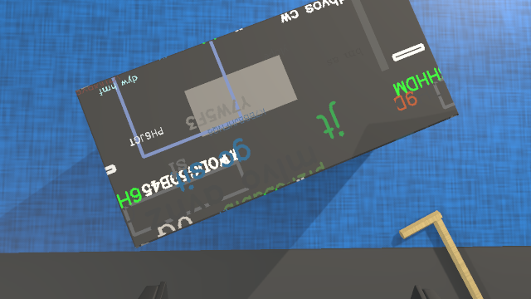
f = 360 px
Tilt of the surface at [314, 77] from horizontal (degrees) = 0
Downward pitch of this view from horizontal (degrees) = 85
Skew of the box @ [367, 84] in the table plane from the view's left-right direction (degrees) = 22
